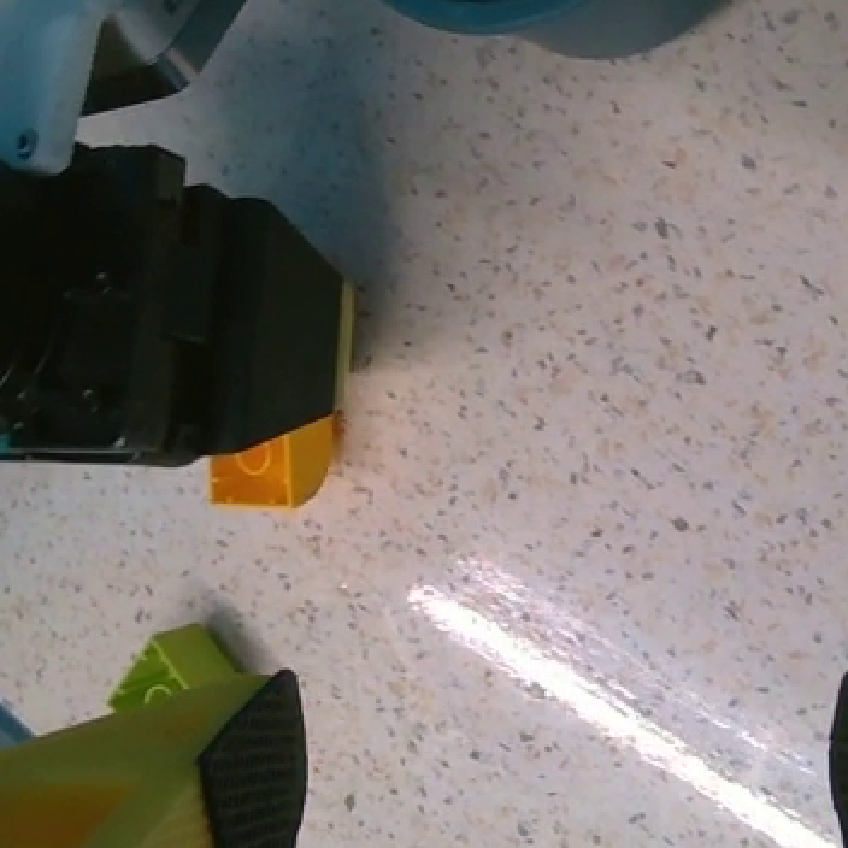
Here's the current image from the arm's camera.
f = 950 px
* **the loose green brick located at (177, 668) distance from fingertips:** 22.7 centimetres.
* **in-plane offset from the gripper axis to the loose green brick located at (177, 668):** 11.5 centimetres left / 13.3 centimetres down.
